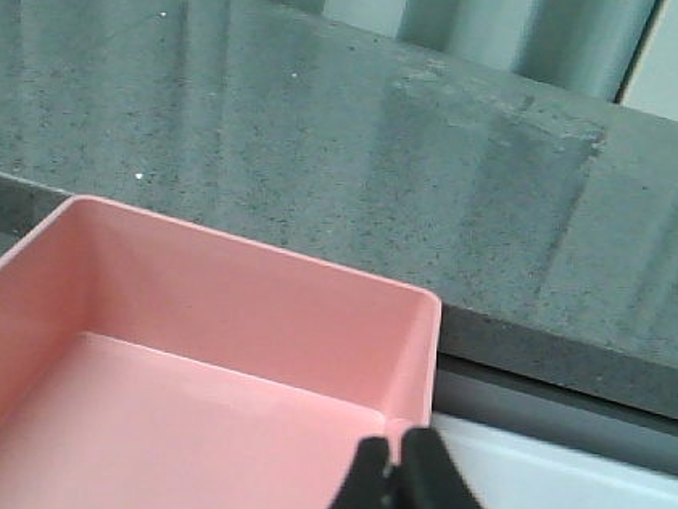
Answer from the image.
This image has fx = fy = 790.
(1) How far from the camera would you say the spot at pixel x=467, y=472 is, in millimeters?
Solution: About 521 mm
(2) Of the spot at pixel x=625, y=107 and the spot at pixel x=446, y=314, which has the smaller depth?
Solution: The spot at pixel x=446, y=314
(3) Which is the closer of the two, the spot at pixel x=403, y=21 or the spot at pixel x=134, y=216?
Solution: The spot at pixel x=134, y=216
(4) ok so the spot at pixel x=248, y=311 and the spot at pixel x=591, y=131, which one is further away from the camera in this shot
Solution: The spot at pixel x=591, y=131
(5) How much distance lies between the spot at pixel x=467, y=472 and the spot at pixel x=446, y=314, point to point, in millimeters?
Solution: About 107 mm
